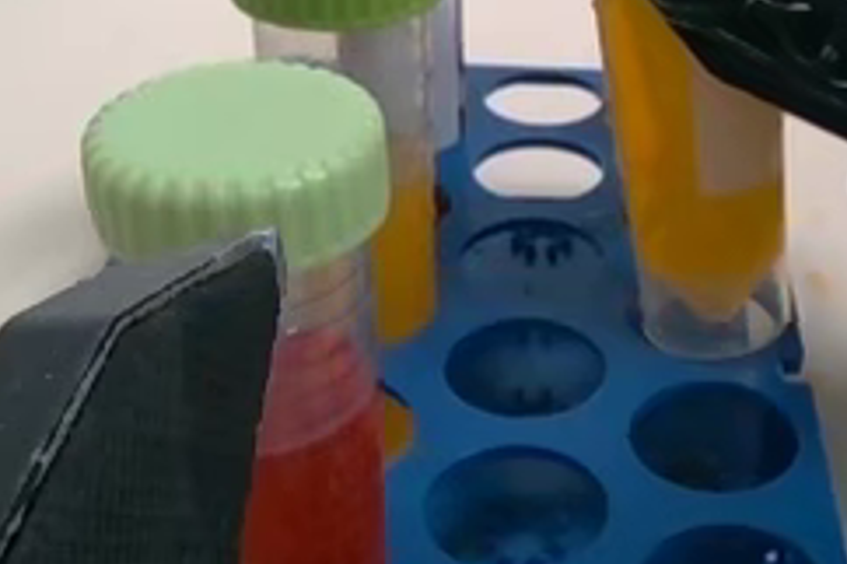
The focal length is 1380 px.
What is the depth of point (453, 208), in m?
0.283
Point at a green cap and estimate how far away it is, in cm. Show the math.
Pixel: (225, 152)
Endpoints: (85, 166), (386, 166)
Size in pixels = 386 − 85 = 301 px
Real size ≈ 3.2 cm
Depth = focal length × real size / size in pixels = 1380 × 3.2 / 301 = 14.7 cm
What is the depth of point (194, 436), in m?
0.083
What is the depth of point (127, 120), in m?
0.155
